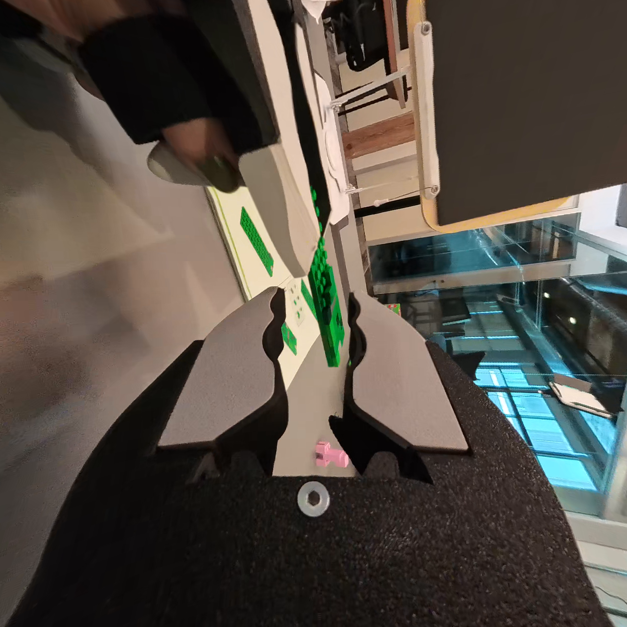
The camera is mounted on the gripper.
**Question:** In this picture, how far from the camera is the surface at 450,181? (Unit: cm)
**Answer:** 41.4 cm

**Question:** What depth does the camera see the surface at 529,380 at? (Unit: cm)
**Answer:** 464.2 cm

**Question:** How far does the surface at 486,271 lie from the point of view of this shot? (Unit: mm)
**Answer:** 3504 mm

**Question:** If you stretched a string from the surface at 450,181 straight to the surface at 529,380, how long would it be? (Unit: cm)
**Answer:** 567.8 cm

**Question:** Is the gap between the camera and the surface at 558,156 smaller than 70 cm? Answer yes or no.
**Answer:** yes

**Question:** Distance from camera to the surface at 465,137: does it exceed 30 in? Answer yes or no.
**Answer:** no

